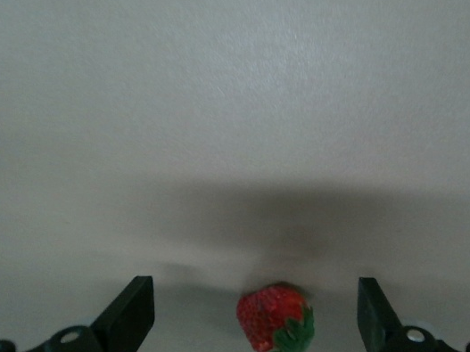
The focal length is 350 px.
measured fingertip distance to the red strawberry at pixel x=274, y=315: 0.017 metres
